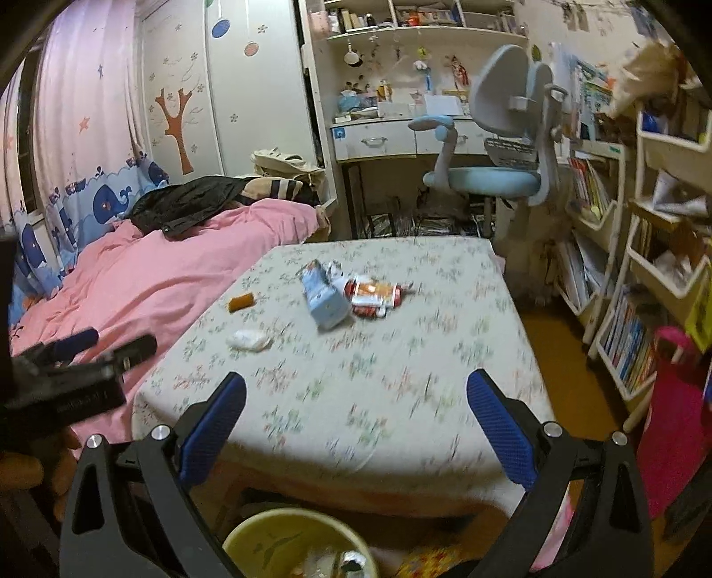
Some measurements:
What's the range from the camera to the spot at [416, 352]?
About 0.30 m.
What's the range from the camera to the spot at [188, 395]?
About 0.27 m.
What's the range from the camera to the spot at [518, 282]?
About 1.04 m.
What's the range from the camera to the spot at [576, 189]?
About 0.68 m.
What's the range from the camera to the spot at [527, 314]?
About 0.98 m.
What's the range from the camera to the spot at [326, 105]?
About 1.14 m.
